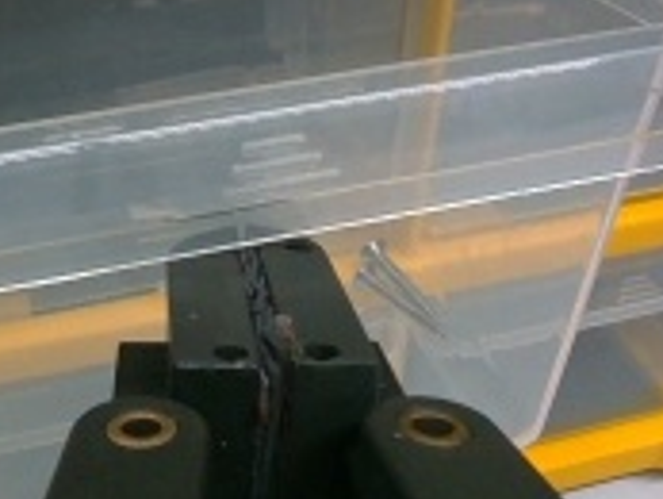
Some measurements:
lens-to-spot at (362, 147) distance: 92mm
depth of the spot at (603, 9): 111mm
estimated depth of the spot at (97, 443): 69mm
